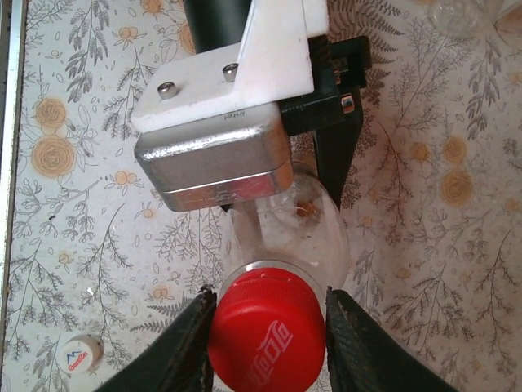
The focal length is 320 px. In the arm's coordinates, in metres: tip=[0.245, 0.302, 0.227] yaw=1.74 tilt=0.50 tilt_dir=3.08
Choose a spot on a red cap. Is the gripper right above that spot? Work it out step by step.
Red cap: pixel (265, 335)
Spot straight below the gripper: (268, 305)
Offset right in the image ≈ -0.003 m
Offset up in the image ≈ -0.001 m
Image right, in the arm's axes = (cos(yaw), sin(yaw)) = (cos(1.74), sin(1.74)) = (-0.168, 0.986)
Image up, in the arm's axes = (-sin(yaw), cos(yaw)) = (-0.986, -0.168)
Move = offset right × image right + offset up × image up = -0.003 × (-0.168, 0.986) + (-0.001) × (-0.986, -0.168) = (0.001, -0.003) m
Target = tip + move = (0.245, 0.302) + (0.001, -0.003) = (0.246, 0.299) m
Length of the move = √(0.001² + (-0.003)²) = 0.003 m
Lined up (within 0.02 m)? 0.003 < 0.02, so yes
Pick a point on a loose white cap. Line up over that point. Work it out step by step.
Loose white cap: pixel (79, 355)
Spot straight below the gripper: (268, 305)
Offset right in the image ≈ -0.149 m
Offset up in the image ≈ -0.104 m
Image right, in the arm's axes = (cos(yaw), sin(yaw)) = (cos(1.74), sin(1.74)) = (-0.168, 0.986)
Image up, in the arm's axes = (-sin(yaw), cos(yaw)) = (-0.986, -0.168)
Move = offset right × image right + offset up × image up = -0.149 × (-0.168, 0.986) + (-0.104) × (-0.986, -0.168) = (0.128, -0.129) m
Target = tip + move = (0.245, 0.302) + (0.128, -0.129) = (0.373, 0.173) m
Length of the move = √(0.128² + (-0.129)²) = 0.182 m
Already lined up (within 0.02 m)? 0.182 ≥ 0.02, so no
